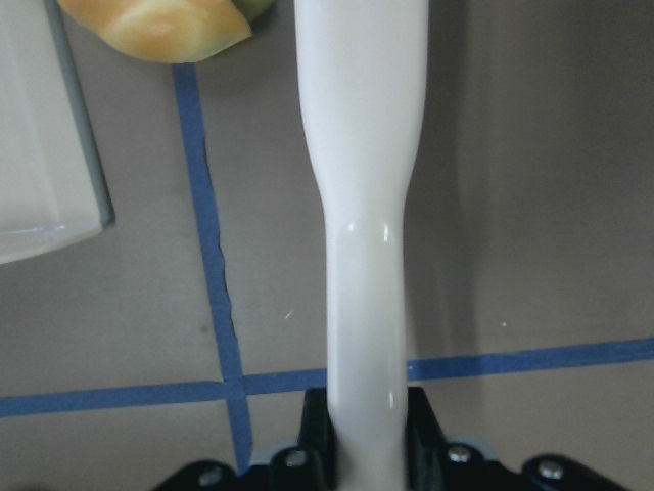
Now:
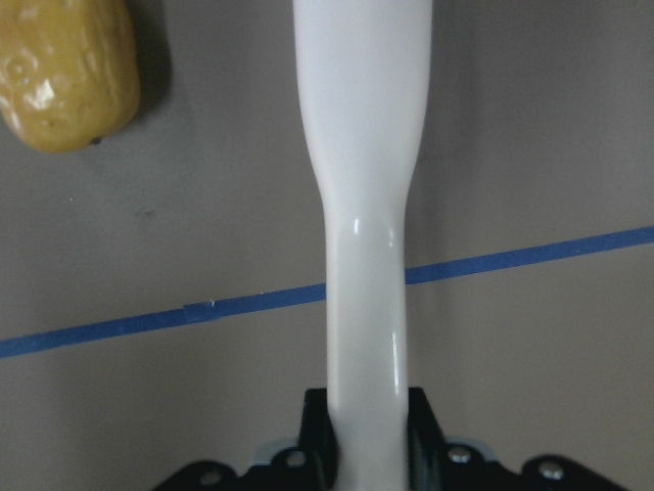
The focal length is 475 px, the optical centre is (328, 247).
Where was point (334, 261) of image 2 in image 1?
moved
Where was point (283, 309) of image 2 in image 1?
out of view
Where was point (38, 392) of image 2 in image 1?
out of view
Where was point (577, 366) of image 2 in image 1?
out of view
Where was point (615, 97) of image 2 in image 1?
out of view
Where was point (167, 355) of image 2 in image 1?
out of view
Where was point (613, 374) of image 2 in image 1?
out of view
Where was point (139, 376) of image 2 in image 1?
out of view
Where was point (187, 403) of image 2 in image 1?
out of view
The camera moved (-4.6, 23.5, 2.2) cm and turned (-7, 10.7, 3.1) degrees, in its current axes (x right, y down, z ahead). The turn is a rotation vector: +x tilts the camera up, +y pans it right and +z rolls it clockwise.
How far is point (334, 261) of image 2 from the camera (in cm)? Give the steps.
Match in image 1: it moved, so can't triangulate
Estimated depth ≈ 13.7 cm
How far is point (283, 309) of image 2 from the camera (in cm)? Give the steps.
Match in image 1: out of view, so can't triangulate
Estimated depth ≈ 26.4 cm
